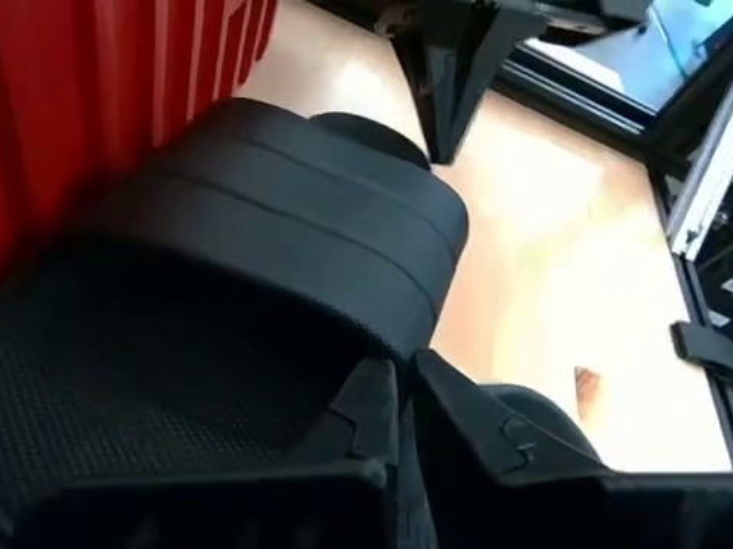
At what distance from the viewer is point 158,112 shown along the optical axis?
6.21 inches

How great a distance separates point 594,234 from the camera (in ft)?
1.123

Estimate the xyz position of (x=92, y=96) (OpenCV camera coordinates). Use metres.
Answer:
(-0.065, -0.042, 0.116)

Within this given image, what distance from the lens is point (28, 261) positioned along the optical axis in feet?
0.388

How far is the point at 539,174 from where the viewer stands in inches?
14.44

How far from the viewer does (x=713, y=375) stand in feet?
0.957

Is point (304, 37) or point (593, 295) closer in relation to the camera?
point (593, 295)

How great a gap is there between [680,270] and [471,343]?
0.208m

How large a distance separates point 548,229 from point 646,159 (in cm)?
17.9

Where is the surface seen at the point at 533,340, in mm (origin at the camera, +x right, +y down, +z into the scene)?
(86, 34, 257)

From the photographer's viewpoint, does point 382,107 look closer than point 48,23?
No

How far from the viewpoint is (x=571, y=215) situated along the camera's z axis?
0.346 meters

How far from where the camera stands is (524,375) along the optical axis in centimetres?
24.0

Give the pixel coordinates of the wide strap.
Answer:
(400, 330)

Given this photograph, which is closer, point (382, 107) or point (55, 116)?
point (55, 116)

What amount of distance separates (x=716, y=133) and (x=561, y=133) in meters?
0.111

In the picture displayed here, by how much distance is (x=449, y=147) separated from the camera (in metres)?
0.260

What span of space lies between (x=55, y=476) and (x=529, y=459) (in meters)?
0.091
